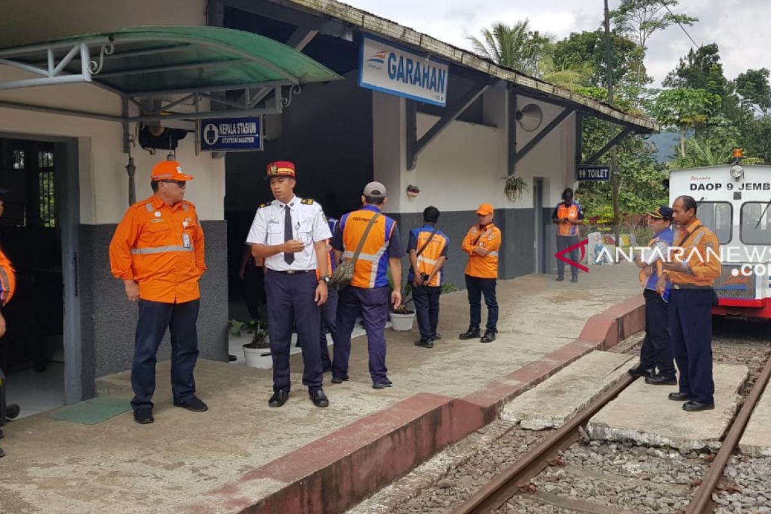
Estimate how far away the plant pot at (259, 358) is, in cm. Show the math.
Opposite edges: (243, 356), (271, 356)
Real size ≈ 28.4 cm
Apparent size = 271 - 243 = 28 px
Focal length ≈ 780 px
Depth = focal length · real size / apparent size = 780 · 28.4 / 28 = 791.1 cm
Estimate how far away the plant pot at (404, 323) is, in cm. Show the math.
Opposite edges: (390, 318), (414, 318)
Real size ≈ 32.1 cm
Apparent size = 414 - 390 = 24 px
Depth = focal length · real size / apparent size = 780 · 32.1 / 24 = 1043.2 cm
